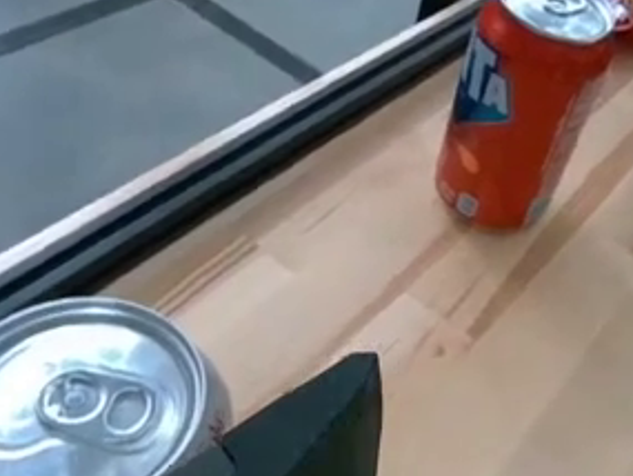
The silver can @ <61, 405> and the surface at <114, 259>: which of them is farther from the lens? Answer in a sentence. The surface at <114, 259> is the more distant one.
Give the depth of the surface at <96, 212> relative to the camera. I need it in millimeters. Answer in a sentence. It's 354 mm away.
I want to know how far the surface at <54, 25> is from the camera. I need it in millimeters. Tell me briefly. About 1977 mm.
The surface at <445, 216> or the surface at <9, 87>: which one is nearer the camera? Tell me briefly. Looks like the surface at <445, 216>.
What's the 3D distance the surface at <54, 25> to the silver can @ <61, 405>? I need it in millimeters. Answer in a sentence. I'd say 1980 mm.
Distance of the surface at <45, 1> from camera < 4000 mm? Yes.
depth from camera for the surface at <420, 301>
I need it in millimeters. Tell me briefly. Depth: 347 mm.
